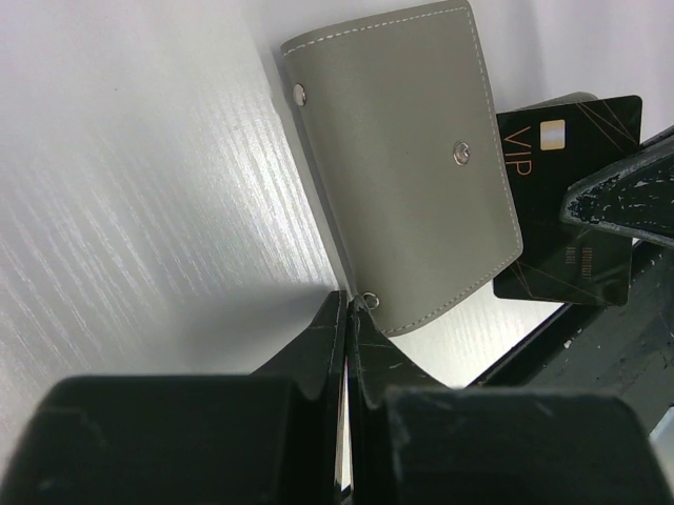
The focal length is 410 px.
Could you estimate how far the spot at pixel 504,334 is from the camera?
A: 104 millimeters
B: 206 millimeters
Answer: B
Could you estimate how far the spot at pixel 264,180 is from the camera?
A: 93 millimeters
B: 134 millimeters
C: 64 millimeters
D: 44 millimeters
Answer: B
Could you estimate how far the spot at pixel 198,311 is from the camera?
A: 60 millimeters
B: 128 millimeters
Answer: B
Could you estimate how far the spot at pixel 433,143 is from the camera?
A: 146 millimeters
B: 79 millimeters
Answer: A
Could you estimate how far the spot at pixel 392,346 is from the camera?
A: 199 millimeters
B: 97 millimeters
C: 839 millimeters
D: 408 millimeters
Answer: B
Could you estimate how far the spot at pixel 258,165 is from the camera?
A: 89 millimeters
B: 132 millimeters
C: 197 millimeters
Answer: B
